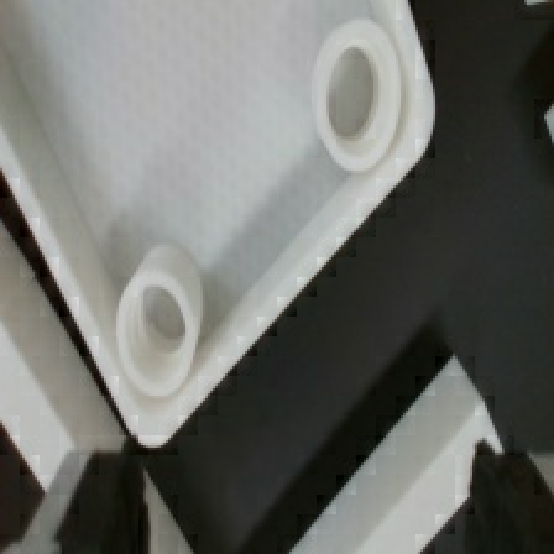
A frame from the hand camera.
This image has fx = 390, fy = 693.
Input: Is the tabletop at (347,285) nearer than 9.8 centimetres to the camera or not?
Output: Nope.
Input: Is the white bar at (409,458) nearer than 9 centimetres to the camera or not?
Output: Nope.
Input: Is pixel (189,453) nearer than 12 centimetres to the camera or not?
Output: Nope.
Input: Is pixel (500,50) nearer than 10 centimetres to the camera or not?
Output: Nope.
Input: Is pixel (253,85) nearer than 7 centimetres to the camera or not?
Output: Nope.
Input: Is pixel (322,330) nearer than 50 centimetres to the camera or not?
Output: Yep.
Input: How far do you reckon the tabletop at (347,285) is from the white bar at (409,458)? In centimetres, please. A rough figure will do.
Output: 6 centimetres.
